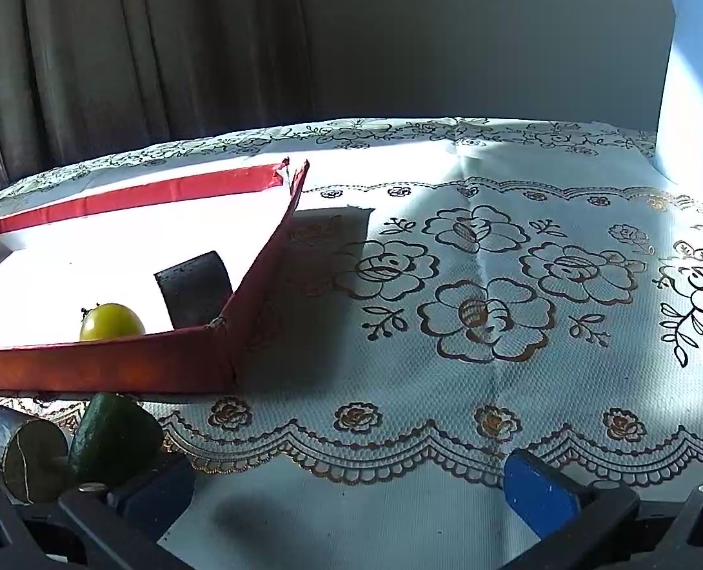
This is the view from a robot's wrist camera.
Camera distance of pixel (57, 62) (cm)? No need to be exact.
66

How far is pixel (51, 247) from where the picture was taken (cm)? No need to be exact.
36

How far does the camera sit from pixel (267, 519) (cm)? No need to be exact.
15

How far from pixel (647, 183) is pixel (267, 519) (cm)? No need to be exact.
42

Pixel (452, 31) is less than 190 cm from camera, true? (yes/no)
yes

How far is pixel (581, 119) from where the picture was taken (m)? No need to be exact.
1.08

